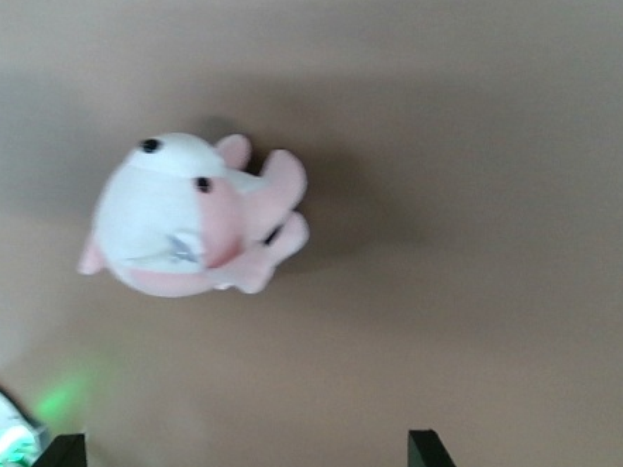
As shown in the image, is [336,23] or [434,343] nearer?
[336,23]

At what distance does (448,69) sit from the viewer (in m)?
0.38

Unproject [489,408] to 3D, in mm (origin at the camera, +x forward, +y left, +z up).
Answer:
(479, -155, -152)

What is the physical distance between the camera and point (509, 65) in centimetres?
36.3

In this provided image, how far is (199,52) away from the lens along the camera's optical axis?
459mm

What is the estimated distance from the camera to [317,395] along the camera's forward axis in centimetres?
56.3

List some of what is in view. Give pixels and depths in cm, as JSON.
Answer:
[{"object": "puppy", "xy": [192, 222], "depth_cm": 34.5}]

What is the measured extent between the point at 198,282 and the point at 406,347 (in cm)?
21.8

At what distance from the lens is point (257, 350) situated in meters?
0.58

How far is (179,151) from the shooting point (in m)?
0.35

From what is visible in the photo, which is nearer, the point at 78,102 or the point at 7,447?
the point at 78,102

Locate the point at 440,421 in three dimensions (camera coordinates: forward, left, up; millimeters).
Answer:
(508, -119, -174)

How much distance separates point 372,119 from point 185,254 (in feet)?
0.58

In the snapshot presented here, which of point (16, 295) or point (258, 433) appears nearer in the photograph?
point (258, 433)

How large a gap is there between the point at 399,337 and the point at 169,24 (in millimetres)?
337

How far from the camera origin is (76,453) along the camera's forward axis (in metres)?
0.14

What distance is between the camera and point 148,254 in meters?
0.34

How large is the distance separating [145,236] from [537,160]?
10.51 inches
